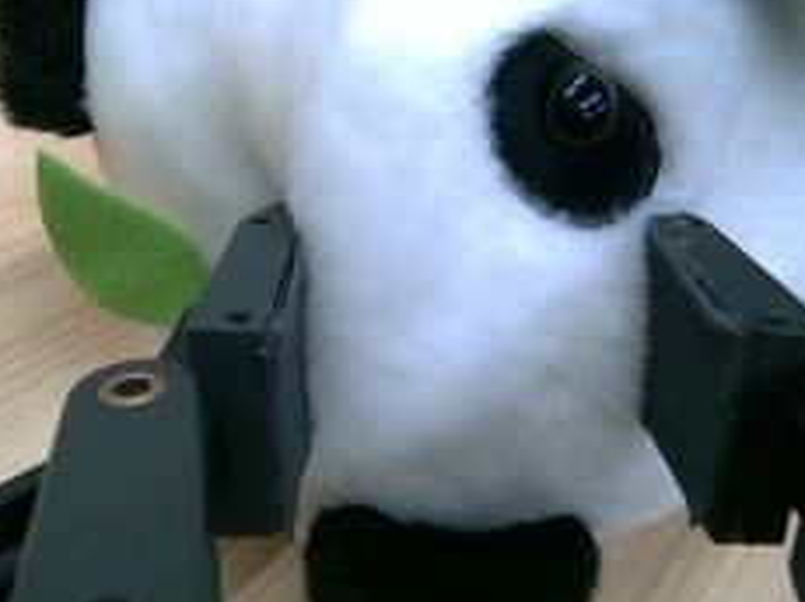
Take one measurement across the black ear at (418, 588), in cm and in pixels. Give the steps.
Actual size ≈ 3.8 cm
Endpoints: (309, 588), (593, 588)
Apparent size = 593 - 309 = 284 px
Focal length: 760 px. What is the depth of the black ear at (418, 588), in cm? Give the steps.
Distance from the camera = focal length × actual size / apparent size = 760 × 3.8 / 284 = 10.2 cm
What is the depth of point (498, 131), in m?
0.09
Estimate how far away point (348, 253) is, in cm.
9.8
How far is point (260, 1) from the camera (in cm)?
10.7
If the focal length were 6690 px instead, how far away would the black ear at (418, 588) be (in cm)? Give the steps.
Distance from the camera = focal length × actual size / apparent size = 6690 × 3.8 / 284 = 89.5 cm
